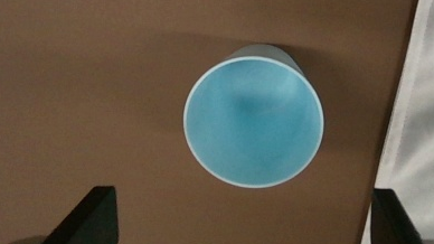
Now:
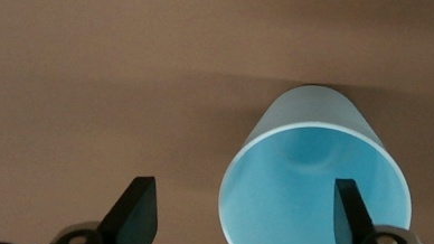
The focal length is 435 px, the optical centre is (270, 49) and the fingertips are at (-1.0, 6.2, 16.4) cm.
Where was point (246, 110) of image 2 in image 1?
[207, 62]
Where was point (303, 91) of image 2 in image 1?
[253, 47]
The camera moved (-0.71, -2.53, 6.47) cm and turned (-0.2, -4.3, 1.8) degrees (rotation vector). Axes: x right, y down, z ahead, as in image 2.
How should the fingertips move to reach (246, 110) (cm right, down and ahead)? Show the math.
Same point in image 1: (207, 62)
Lens distortion: small
Without the rotation = (207, 62) rotated by (0.2, 4.3, -1.8) degrees = (240, 62)
Disparity in y = 62 − 110 = -48 px
Pixels from centre = 62 − 49 = 13 px
Depth = (focal length × move down − pixels from centre × move ahead) / disparity = (435 × (-2.53) − 13 × 6.47) / (-48) = (-1100.55 − 84.11) / (-48) = -1184.66 / (-48) = 24.7 cm
Right of the camera = (x − centre x) × depth / focal length = (246 − 270) × 24.7 / 435 = -1.4 cm
Down from the camera = (y − centre y) × depth / focal length = (110 − 49) × 24.7 / 435 = 3.5 cm
From the fingertips = (right, down, depth) − fingertips = (-1.4, 3.5, 24.7) − (-1.0, 6.2, 16.4) = (-0.4, -2.7, 8.3) cm
Between the fingers? no
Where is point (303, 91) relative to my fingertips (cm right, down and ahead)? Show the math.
Same point in image 1: (253, 47)
Lens distortion: small
Without the rotation = (253, 47) rotated by (0.2, 4.3, -1.8) degrees = (286, 46)
Disparity in y = 46 − 91 = -45 px
Pixels from centre = 46 − 49 = -3 px
Depth = (focal length × move down − pixels from centre × move ahead) / disparity = (435 × (-2.53) − (-3) × 6.47) / (-45) = (-1100.55 − (-19.41)) / (-45) = -1081.14 / (-45) = 24.0 cm
Right of the camera = (x − centre x) × depth / focal length = (303 − 270) × 24.0 / 435 = 1.8 cm
Down from the camera = (y − centre y) × depth / focal length = (91 − 49) × 24.0 / 435 = 2.3 cm
From the fingertips = (right, down, depth) − fingertips = (1.8, 2.3, 24.0) − (-1.0, 6.2, 16.4) = (2.8, -3.9, 7.6) cm
Between the fingers? no
